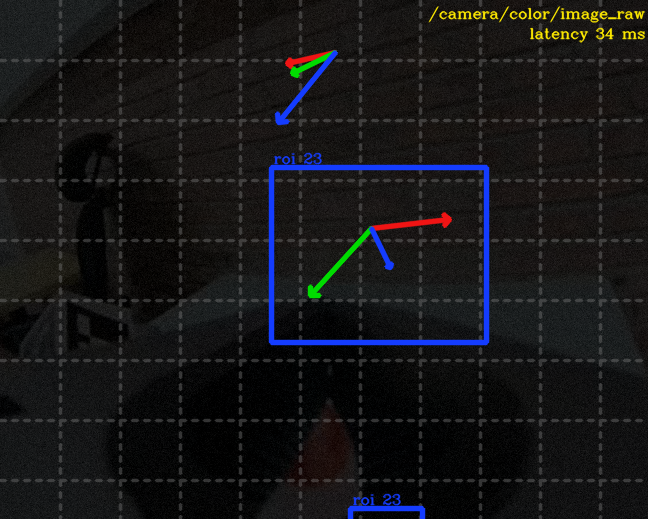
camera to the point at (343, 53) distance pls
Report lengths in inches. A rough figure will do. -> 20 inches.
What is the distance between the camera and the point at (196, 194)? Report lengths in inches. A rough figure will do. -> 32 inches.
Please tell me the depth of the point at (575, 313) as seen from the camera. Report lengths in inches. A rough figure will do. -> 17 inches.
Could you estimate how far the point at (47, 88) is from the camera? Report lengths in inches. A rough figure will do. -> 41 inches.
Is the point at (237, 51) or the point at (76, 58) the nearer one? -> The point at (237, 51).
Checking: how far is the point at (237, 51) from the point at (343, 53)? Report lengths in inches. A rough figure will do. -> 9 inches.
